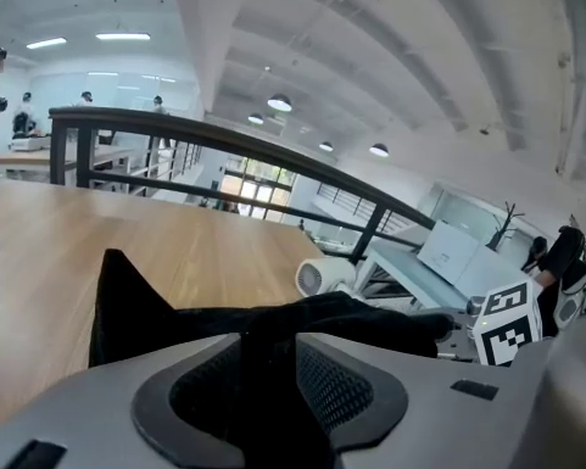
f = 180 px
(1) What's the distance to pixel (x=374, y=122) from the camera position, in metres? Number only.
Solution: 5.555
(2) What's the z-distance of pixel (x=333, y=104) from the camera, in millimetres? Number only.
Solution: 5298
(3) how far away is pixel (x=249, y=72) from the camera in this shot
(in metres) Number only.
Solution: 4.407
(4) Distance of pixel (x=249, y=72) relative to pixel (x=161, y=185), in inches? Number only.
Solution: 239.5
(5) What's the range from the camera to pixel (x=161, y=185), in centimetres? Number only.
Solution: 56.6
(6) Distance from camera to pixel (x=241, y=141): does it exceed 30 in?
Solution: No
